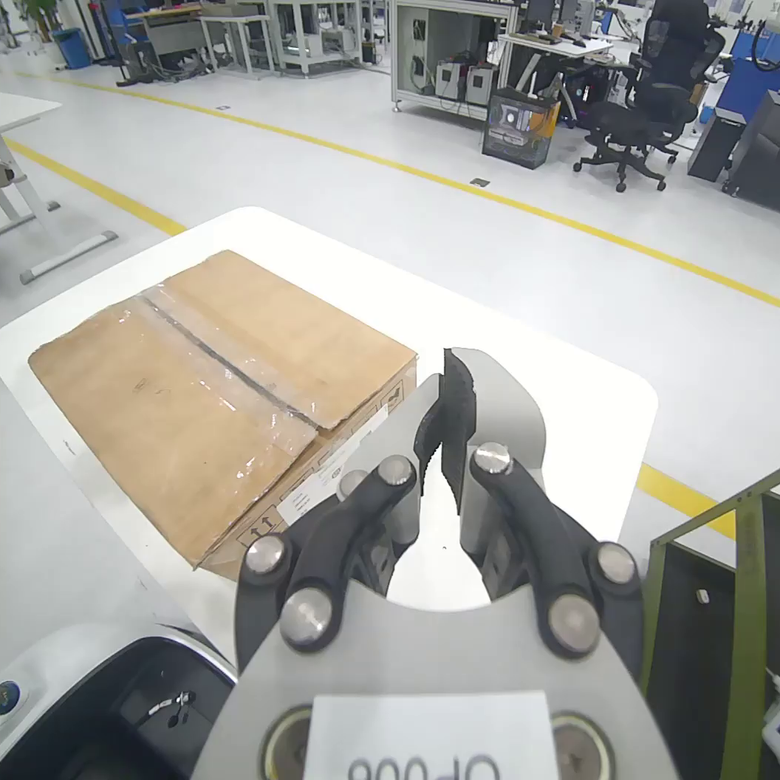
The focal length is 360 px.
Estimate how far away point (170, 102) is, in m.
3.25
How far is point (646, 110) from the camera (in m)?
2.41
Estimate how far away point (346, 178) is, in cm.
232.8
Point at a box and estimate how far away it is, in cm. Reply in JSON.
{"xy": [220, 391], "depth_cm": 30.8}
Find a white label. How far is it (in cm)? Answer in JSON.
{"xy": [479, 735], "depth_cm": 4.5}
